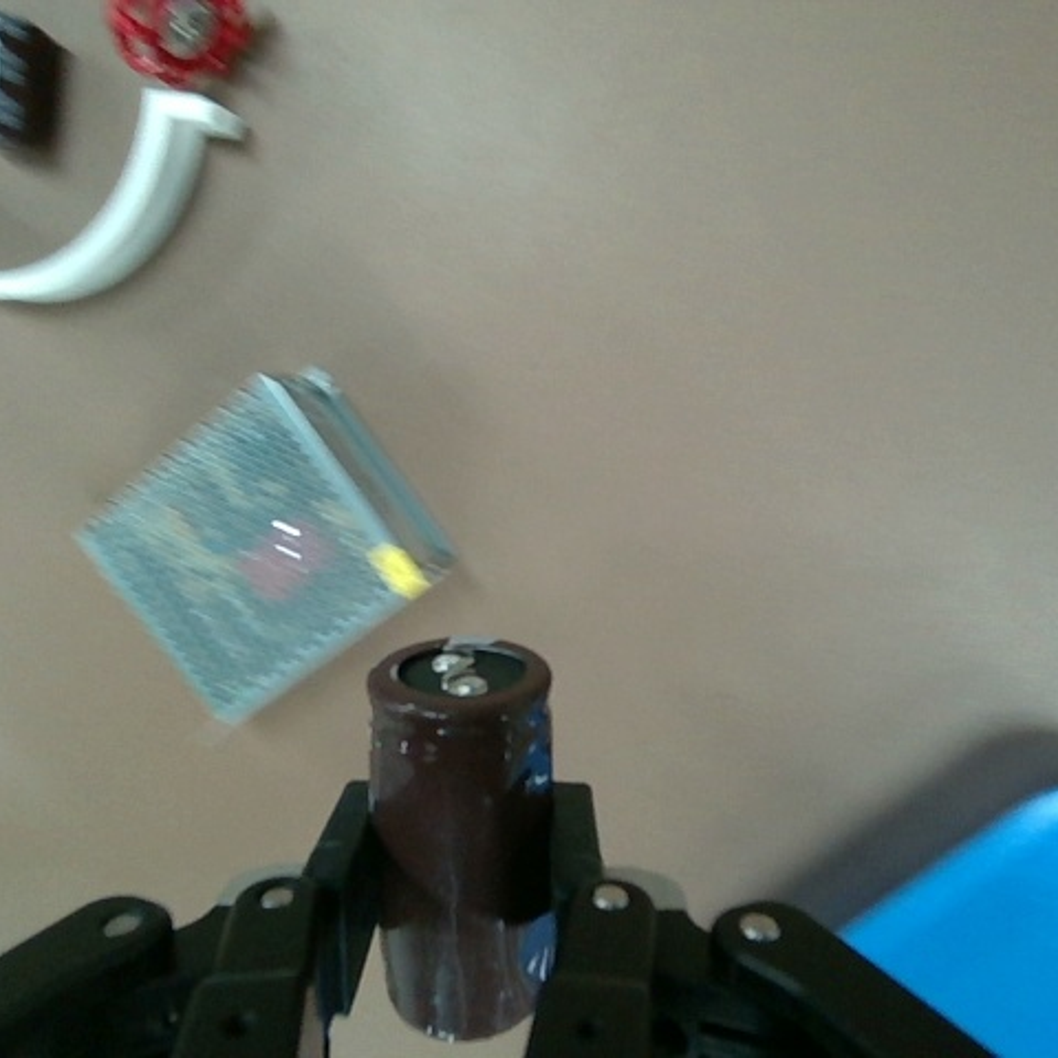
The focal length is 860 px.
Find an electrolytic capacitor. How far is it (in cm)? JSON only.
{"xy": [457, 772], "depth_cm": 13.1}
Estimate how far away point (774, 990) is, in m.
0.10
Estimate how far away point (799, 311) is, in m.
0.32
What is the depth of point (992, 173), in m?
0.30
